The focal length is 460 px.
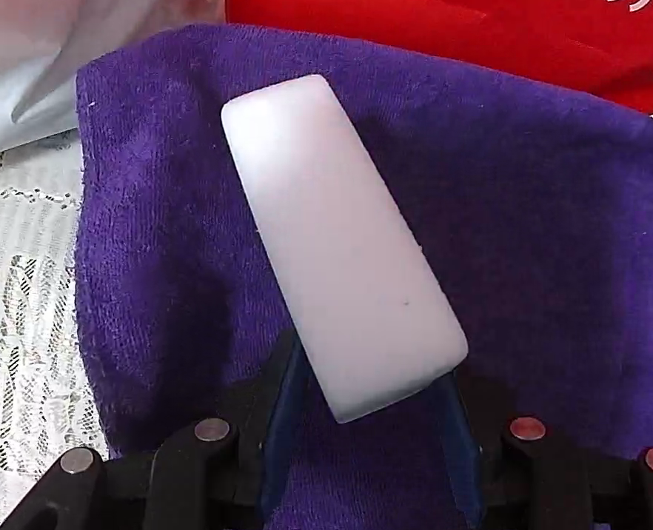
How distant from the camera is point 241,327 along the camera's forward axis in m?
0.14

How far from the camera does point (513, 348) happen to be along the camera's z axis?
0.499ft

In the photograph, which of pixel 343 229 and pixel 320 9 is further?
pixel 320 9

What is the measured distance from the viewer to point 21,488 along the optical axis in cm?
11.4

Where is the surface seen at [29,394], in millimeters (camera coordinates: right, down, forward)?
(-101, 45, 126)

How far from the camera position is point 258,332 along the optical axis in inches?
5.58

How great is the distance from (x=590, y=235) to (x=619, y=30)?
0.296 feet

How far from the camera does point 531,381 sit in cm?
14.8

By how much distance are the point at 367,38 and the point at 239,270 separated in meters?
0.10

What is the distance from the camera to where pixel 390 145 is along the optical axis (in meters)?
0.16

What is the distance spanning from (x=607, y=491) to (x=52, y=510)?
94 mm

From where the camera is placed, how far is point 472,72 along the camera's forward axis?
0.15m

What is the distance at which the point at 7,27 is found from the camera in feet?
0.31

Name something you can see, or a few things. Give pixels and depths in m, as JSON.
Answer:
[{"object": "purple towel", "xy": [560, 247], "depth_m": 0.170}, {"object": "white block", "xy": [337, 247], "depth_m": 0.099}]

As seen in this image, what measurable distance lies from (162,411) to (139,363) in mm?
13

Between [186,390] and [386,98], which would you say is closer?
[186,390]

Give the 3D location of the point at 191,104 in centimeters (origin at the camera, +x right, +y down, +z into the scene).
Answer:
(-4.3, -4.9, 13.1)

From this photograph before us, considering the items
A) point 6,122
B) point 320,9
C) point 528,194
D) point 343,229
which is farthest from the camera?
point 528,194
